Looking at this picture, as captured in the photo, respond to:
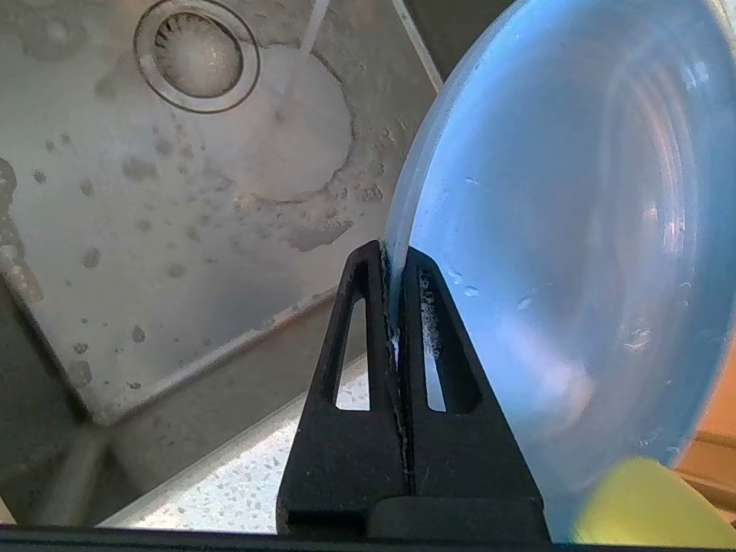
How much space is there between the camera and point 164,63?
446 mm

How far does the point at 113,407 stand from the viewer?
39.9cm

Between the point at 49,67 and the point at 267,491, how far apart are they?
39.7 centimetres

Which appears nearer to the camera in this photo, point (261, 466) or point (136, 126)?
point (261, 466)

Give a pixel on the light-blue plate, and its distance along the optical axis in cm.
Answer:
(580,229), 19.2 cm

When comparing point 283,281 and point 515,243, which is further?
point 283,281

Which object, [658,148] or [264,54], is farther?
[264,54]

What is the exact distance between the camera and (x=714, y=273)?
214 mm

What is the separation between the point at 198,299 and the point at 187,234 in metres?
0.06

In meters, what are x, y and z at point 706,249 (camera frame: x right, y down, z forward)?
(0.143, -0.011, 0.216)

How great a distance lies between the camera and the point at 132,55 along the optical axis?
0.43 m

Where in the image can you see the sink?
[98,229]

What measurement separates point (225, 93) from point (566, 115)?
0.38 metres

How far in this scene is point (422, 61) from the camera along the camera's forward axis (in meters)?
0.55

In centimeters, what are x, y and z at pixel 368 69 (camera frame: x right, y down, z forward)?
(0.0, -22.0, 52.9)

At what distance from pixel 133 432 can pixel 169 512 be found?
0.18m

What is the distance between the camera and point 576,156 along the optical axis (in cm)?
18.0

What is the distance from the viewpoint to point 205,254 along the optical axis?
1.462ft

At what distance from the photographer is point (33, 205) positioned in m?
0.39
